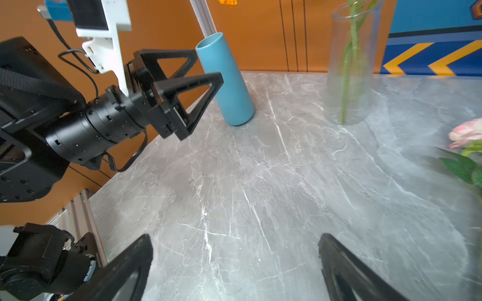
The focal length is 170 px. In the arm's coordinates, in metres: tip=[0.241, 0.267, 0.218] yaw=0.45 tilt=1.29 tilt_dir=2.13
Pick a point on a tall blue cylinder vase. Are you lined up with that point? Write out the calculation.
Tall blue cylinder vase: at (216, 59)
Where the gripper would land, going straight down: (286, 294)
Offset right in the picture: about -0.048 m
Offset up in the picture: about 0.371 m
Picture right, in the arm's axes = (cos(yaw), sin(yaw)) = (cos(0.45), sin(0.45)) = (0.900, 0.435)
Picture up, in the arm's axes = (-sin(yaw), cos(yaw)) = (-0.435, 0.900)
Move = offset right * picture right + offset up * picture up = -0.048 * (0.900, 0.435) + 0.371 * (-0.435, 0.900) = (-0.205, 0.313) m
Target = tip + move = (0.241, 0.267) + (-0.205, 0.313) = (0.036, 0.580) m
Length of the move = sqrt((-0.205)^2 + 0.313^2) = 0.374 m
Lined up (within 0.02 m)? 0.374 >= 0.02, so no
